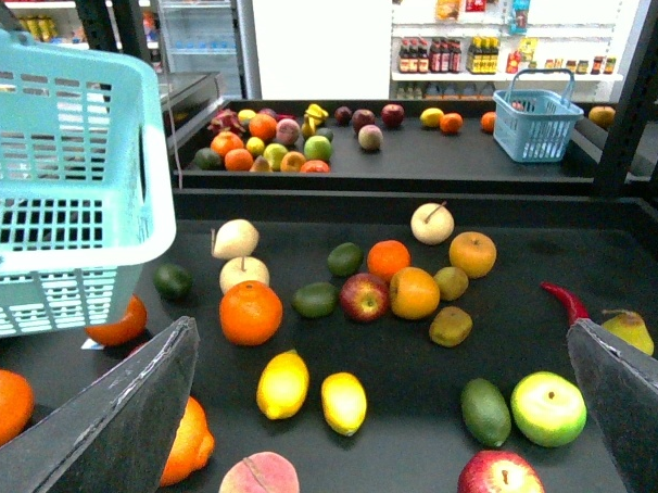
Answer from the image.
side-to-side offset of the red apple located at 494,470 from fingertips
=> I'd say 14.1 cm right.
how far forward must the claw go to be level with the red apple located at 494,470
=> Looks like 17.9 cm.
In the picture from the camera on the wrist, what's the up/down difference between the red apple located at 494,470 and the gripper's direction line?
=> Just 34.6 cm down.
